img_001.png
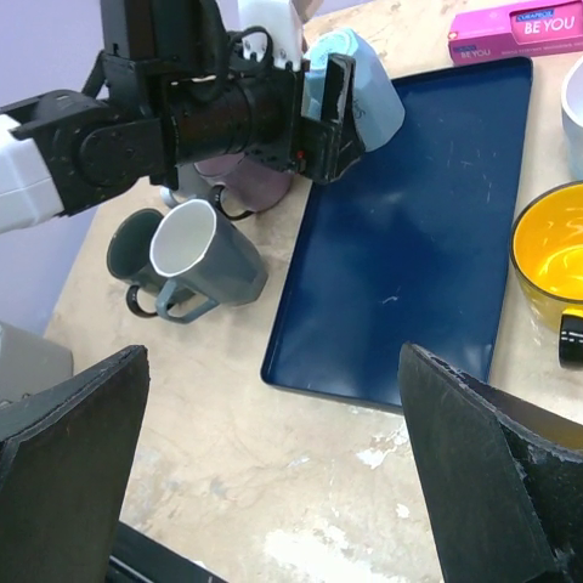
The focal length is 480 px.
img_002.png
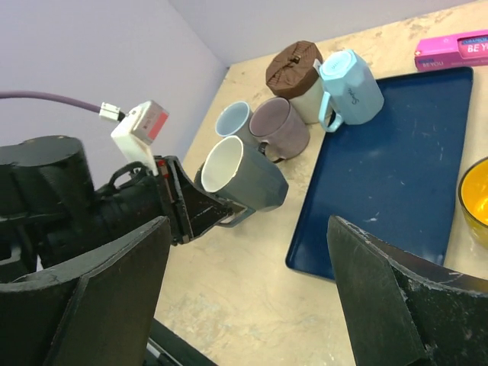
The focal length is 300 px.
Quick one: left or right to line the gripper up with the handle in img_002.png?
right

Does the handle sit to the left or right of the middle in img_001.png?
right

